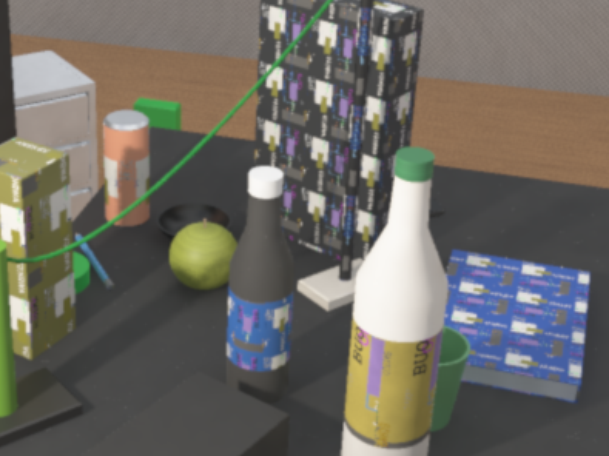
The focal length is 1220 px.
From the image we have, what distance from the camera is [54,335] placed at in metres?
1.224

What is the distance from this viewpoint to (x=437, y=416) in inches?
44.49

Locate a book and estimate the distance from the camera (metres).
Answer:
(518,324), 1.271 metres

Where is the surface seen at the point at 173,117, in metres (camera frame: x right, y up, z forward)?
(-0.313, 0.263, 2.882)

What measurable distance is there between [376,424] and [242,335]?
161 mm

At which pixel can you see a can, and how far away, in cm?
(127, 167), 140.8 cm

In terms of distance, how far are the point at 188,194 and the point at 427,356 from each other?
59.6cm

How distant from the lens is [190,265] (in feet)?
4.257

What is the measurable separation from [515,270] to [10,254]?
56.0 cm

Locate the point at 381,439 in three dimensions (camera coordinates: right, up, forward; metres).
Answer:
(0.066, -0.181, 1.046)

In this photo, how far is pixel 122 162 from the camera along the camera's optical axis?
1.405 metres

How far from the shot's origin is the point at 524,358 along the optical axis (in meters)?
1.217

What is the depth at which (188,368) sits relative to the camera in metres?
1.204

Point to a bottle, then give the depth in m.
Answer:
(397, 336), 0.995 m

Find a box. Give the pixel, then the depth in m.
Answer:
(321, 107), 1.344 m

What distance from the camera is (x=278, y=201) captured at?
42.45 inches

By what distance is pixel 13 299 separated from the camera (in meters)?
1.178

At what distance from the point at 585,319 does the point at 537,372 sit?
0.393 ft
